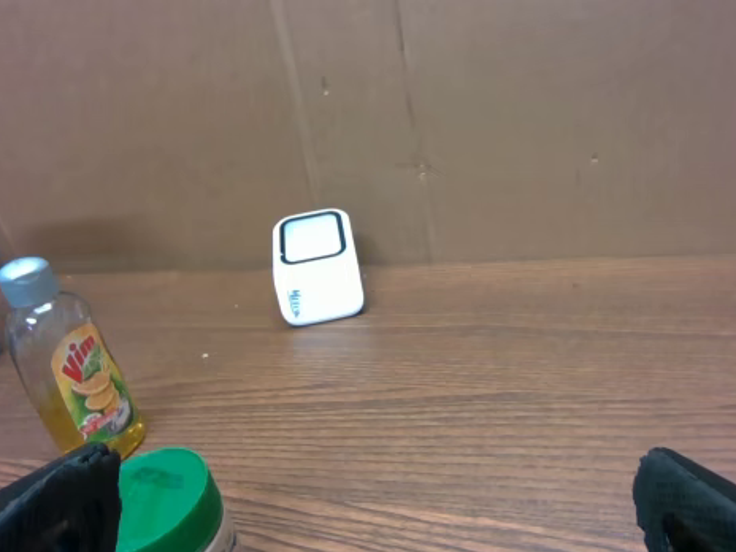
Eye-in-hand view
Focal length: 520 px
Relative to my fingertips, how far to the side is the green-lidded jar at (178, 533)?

9.4 centimetres to the left

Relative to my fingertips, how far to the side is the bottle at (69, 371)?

23.2 centimetres to the left

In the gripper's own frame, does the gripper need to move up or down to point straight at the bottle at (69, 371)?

down

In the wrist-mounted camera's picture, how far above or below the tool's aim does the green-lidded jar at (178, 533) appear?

12.3 centimetres down

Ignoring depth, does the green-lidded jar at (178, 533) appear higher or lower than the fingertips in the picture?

lower

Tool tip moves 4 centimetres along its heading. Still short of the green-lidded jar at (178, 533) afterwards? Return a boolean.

true

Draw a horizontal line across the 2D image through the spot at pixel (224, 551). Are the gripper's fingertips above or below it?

above

